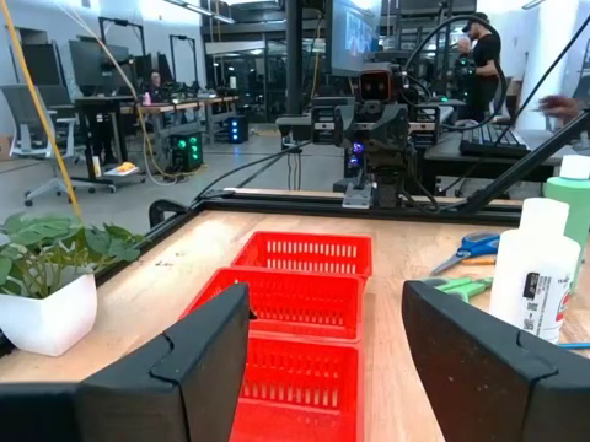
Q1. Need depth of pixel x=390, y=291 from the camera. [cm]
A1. approximately 49.3cm

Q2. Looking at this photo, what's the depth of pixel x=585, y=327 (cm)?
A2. approximately 41.7cm

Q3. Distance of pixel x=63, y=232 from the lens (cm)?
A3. approximately 34.8cm

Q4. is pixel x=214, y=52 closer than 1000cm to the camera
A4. yes

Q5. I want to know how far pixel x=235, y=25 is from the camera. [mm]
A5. approximately 4918mm

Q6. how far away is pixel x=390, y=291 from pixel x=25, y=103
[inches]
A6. approximately 177.5in

